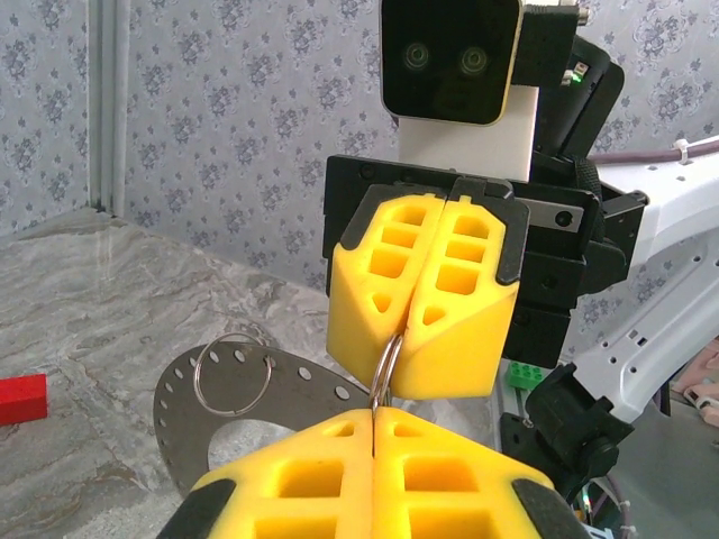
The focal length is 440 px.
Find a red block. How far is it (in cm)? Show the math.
Position in the image: (24, 395)
Endpoints: (23, 376), (23, 421)
Span in pixels = 421 − 376 = 45 px
Physical span ≈ 3.9 cm
Distance = focal length × physical span ÷ span in pixels = 440 × 3.9 ÷ 45 = 38.1 cm
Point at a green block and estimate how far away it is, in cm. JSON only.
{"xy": [522, 376], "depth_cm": 64.2}
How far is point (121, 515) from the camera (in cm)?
34.9
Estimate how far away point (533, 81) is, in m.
0.142
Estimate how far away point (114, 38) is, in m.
0.684
